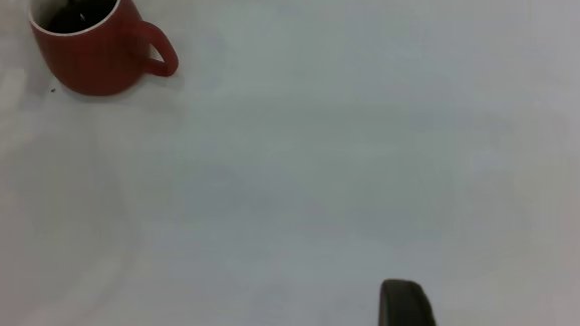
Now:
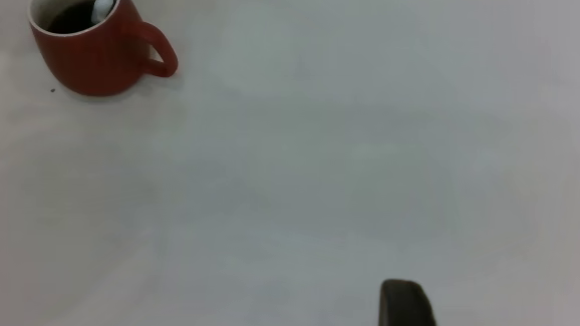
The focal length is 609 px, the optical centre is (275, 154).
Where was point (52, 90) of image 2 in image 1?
[52, 90]
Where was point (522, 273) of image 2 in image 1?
[522, 273]
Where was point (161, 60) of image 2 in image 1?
[161, 60]
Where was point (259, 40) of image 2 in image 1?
[259, 40]
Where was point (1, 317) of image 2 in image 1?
[1, 316]
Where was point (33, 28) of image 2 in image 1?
[33, 27]
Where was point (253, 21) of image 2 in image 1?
[253, 21]
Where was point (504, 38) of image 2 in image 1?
[505, 38]
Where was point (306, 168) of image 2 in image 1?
[306, 167]
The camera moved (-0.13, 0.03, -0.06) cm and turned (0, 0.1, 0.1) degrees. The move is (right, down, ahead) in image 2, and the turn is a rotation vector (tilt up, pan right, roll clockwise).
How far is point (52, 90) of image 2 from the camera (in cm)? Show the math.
Match in image 1: (52, 90)
Lens distortion: small
Without the rotation = (52, 90) rotated by (0, -0.1, -0.1) degrees = (51, 90)
Shift in x = 51 - 52 = -1 px, too small to triangulate
Depth: about 59.0 cm
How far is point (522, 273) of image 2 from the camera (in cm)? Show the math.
Match in image 1: (522, 273)
Lens distortion: small
Without the rotation = (522, 273) rotated by (0, -0.1, -0.1) degrees = (521, 272)
Shift in x = 521 - 522 = -1 px, too small to triangulate
Depth: about 47.6 cm
